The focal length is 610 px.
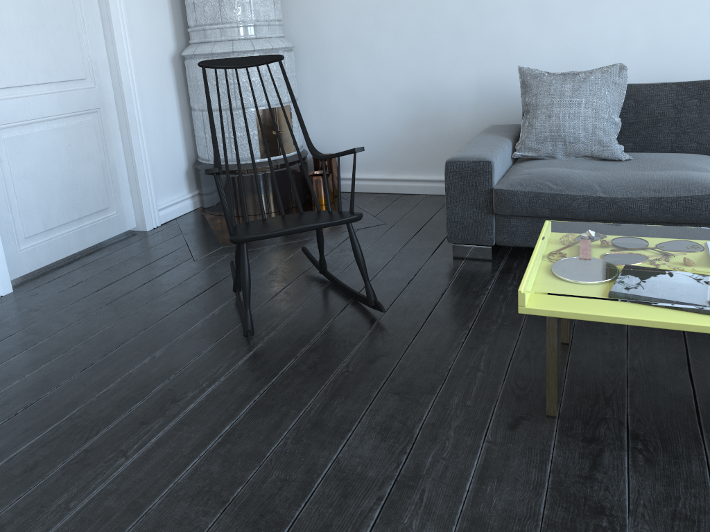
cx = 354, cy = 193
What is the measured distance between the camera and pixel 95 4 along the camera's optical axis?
341cm

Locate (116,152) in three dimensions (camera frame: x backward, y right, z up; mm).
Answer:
(-3588, -1400, 243)

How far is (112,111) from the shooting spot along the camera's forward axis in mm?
3551

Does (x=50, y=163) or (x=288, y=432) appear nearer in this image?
(x=288, y=432)

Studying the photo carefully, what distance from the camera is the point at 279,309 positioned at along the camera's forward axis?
2488 mm

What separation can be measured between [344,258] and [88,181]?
5.03 feet

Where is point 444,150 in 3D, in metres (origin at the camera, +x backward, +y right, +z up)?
(-3.97, 0.58, 0.28)

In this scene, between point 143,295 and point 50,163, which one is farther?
point 50,163

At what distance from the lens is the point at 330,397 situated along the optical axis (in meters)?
1.85

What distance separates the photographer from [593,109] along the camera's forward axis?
9.64 ft

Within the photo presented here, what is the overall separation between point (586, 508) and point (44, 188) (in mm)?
2863

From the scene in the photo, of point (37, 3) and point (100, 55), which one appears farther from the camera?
point (100, 55)

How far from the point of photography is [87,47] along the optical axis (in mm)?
3370

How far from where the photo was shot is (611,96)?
3001 mm

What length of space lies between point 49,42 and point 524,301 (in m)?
2.77

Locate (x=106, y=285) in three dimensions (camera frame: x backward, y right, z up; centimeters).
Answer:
(-290, -118, -44)

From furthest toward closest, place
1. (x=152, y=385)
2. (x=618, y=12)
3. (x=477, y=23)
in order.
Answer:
(x=477, y=23) → (x=618, y=12) → (x=152, y=385)

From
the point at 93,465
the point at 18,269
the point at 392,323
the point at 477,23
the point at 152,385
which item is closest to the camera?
the point at 93,465

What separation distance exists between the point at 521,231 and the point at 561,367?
90 cm

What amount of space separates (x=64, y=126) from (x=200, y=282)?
1.20 meters

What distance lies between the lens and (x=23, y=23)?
301cm

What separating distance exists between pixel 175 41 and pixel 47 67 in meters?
0.97

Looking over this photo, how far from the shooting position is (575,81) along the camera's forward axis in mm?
3024
